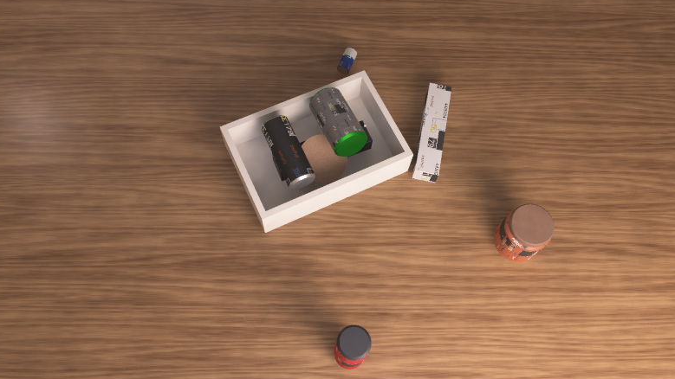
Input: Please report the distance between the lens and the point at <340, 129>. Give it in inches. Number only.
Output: 42.3
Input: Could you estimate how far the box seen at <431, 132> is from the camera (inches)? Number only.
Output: 46.2
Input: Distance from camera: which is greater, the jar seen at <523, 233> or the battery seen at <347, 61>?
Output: battery
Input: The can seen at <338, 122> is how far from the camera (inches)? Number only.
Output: 42.5
